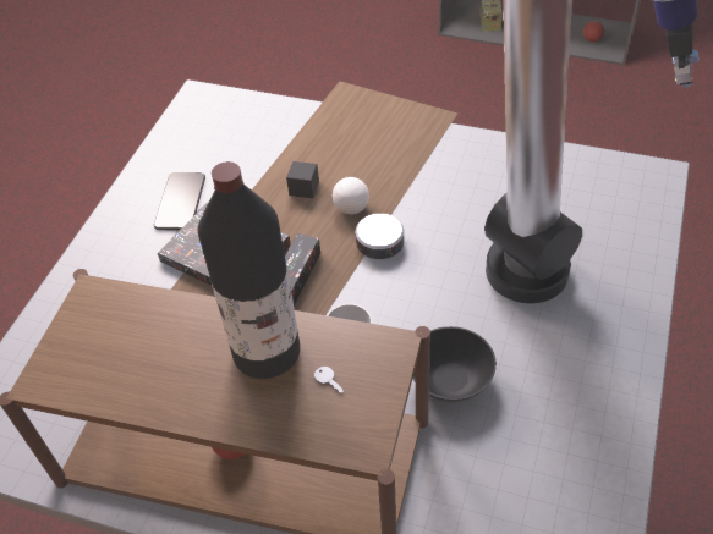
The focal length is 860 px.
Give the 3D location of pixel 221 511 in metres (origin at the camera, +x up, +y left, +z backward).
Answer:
(-0.339, 0.186, -1.191)

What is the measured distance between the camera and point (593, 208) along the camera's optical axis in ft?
5.107

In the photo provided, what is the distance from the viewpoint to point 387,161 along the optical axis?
1.666 metres

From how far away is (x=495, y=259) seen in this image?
4.732 feet

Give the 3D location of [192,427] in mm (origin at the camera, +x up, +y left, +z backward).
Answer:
(-194, 198, -1040)

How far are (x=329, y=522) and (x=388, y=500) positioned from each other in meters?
0.195

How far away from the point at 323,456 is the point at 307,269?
513 millimetres

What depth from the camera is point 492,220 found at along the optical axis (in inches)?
54.29

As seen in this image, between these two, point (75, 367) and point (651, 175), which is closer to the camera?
point (75, 367)

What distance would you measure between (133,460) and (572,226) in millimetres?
746

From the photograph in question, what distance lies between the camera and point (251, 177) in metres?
1.657

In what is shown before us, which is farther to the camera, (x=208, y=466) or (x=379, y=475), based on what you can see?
(x=208, y=466)

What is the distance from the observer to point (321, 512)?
1.182m

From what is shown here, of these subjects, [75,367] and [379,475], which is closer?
[379,475]

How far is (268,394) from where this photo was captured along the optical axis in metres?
1.065

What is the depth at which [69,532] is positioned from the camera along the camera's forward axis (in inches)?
81.29

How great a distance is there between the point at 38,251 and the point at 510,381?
184.3 centimetres
